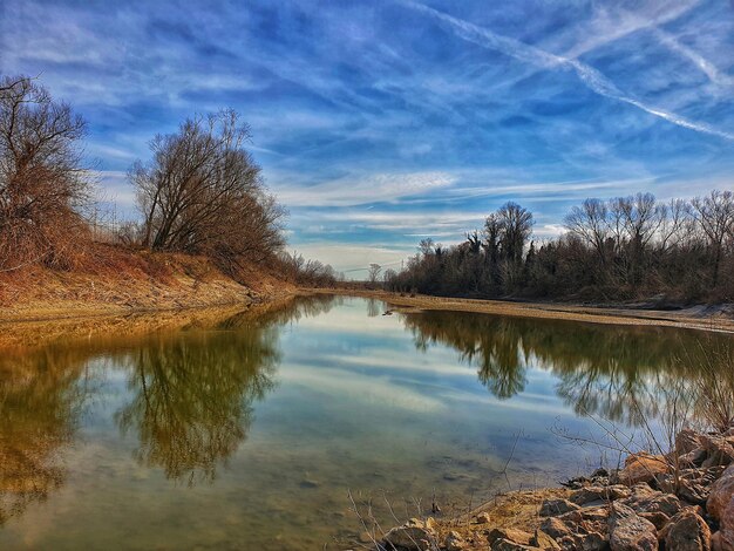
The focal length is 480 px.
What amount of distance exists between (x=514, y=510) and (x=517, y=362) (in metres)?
12.3

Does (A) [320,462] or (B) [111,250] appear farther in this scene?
(B) [111,250]

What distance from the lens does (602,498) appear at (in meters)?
4.73

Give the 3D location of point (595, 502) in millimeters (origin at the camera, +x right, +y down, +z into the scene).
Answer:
(2275, 2263, 4738)

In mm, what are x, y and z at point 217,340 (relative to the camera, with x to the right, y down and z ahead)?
(-5482, 2386, 17422)

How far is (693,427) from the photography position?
23.6 ft

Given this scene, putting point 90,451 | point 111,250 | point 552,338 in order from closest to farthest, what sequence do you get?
point 90,451, point 552,338, point 111,250

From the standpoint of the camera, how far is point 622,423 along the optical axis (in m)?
9.70

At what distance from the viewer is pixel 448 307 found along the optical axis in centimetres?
4819

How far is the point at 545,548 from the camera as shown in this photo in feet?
11.9

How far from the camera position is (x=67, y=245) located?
77.4ft

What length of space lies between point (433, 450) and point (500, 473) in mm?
1082

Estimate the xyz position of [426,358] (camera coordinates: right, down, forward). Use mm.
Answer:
(2082, 2906, 16703)

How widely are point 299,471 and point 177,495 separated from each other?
1.53 meters

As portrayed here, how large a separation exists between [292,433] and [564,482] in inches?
163

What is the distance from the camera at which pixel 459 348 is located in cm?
1970

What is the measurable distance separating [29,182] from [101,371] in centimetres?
1401

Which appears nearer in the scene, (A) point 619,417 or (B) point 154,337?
(A) point 619,417

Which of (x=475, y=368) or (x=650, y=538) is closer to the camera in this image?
(x=650, y=538)

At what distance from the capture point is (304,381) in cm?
1183

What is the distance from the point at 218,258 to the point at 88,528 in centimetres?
4325

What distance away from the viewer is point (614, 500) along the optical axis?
450 cm

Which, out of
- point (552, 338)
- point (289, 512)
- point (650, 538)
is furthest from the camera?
point (552, 338)
